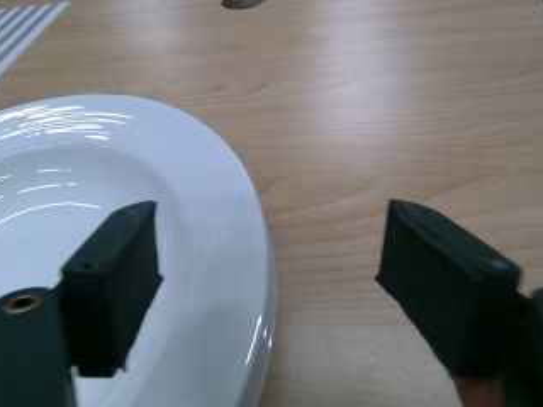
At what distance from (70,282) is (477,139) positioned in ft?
0.740

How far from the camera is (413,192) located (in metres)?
0.200

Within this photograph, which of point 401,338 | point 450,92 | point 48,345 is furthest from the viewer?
point 450,92

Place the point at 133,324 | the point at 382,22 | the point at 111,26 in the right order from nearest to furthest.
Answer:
1. the point at 133,324
2. the point at 382,22
3. the point at 111,26

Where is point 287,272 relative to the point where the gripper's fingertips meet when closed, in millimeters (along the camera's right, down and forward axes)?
(8, 26, 62)

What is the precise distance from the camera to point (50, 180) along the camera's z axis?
179 millimetres

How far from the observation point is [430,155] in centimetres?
21.6

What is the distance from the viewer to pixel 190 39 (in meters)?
0.336

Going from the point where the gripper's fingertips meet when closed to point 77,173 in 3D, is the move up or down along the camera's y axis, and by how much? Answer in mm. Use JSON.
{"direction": "up", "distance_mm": 21}

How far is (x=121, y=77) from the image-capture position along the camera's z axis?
0.305 meters

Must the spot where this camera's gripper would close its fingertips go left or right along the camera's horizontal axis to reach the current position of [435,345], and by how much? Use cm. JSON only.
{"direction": "right", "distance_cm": 3.5}

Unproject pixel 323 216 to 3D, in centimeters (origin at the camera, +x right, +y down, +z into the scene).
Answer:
(2.6, 0.7, 19.4)

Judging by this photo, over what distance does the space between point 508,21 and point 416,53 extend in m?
0.083

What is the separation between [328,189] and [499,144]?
0.330ft

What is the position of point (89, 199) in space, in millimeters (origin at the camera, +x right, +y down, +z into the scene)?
(-92, -2, 179)

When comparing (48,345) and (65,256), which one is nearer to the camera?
(48,345)

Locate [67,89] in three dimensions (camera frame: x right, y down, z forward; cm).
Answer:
(-17.5, -9.8, 30.1)

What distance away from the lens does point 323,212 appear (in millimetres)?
195

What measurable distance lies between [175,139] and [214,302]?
0.082 m

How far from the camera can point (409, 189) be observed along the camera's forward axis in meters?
0.201

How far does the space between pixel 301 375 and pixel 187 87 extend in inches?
8.84

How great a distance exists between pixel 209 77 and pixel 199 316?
8.89 inches

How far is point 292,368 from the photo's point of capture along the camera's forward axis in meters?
0.147

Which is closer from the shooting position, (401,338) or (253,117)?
(401,338)

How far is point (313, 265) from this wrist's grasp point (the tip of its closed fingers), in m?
0.070

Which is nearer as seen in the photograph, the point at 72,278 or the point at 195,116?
the point at 72,278

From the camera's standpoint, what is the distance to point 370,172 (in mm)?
211
